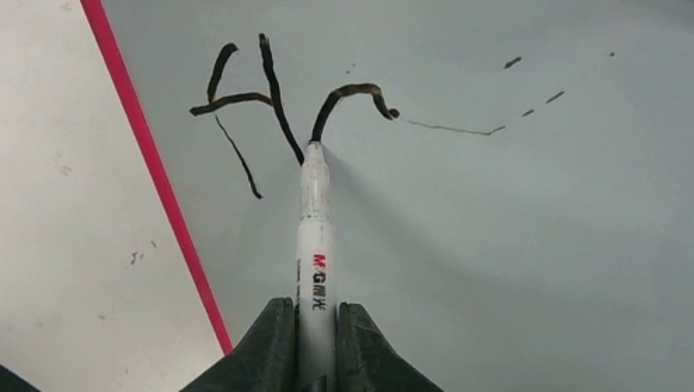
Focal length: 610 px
For this image, determine the depth of the marker near 313,255. Use a full sentence.
Judging by eye, the marker near 313,255 is 13.9 cm from the camera.

For this image, determine the depth of the point at 87,277. Use a full sentence.
Judging by eye, the point at 87,277 is 39.6 cm from the camera.

For this image, determine the depth of the point at 133,333. Use a full sentence.
Judging by eye, the point at 133,333 is 38.2 cm from the camera.

For this image, determine the depth of the point at 466,109. Use a full sentence.
Judging by eye, the point at 466,109 is 16.3 cm from the camera.

